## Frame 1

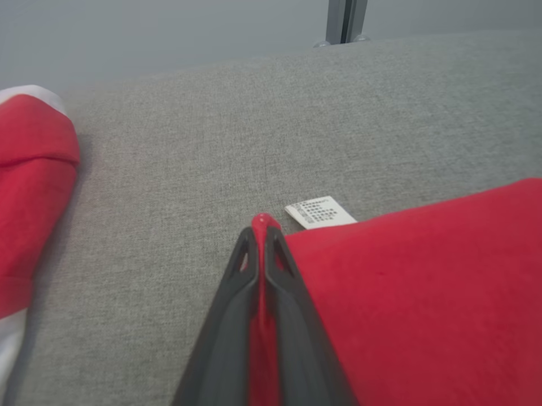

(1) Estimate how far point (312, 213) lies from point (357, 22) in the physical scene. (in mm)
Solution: 522 mm
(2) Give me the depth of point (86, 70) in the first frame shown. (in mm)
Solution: 514 mm
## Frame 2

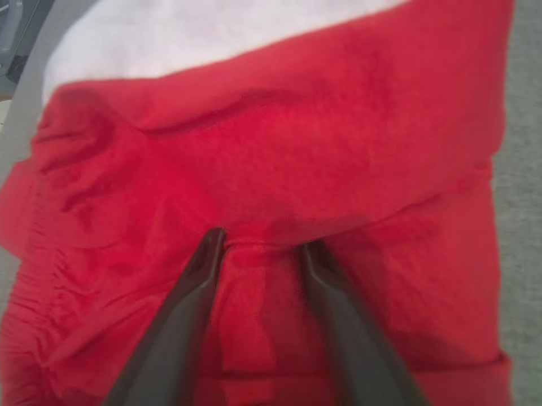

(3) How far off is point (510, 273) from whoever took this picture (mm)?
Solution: 92 mm
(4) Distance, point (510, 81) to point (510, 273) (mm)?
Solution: 76 mm
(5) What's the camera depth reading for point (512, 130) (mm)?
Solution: 105 mm
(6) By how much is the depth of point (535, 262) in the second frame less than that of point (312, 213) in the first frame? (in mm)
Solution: 43 mm
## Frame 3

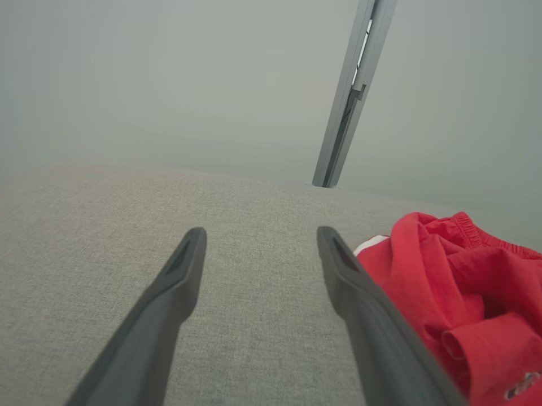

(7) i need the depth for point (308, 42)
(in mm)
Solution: 590 mm
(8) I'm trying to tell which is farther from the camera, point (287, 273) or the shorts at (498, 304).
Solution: Point (287, 273)
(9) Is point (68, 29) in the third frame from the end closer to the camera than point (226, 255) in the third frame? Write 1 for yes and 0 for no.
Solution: 0
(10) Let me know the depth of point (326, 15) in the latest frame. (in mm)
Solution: 566 mm
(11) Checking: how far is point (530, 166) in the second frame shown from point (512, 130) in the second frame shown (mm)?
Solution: 15 mm
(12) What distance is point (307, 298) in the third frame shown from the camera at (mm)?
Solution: 226 mm
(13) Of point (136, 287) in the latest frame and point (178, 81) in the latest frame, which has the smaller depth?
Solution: Point (136, 287) in the latest frame
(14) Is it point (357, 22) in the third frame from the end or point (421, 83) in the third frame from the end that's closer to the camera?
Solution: Point (421, 83) in the third frame from the end
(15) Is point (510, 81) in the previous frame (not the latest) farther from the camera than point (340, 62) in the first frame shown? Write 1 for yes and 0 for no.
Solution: 0
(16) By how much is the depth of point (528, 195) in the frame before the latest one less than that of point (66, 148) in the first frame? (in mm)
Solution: 60 mm
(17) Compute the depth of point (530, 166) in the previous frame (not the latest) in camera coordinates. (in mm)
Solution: 101 mm
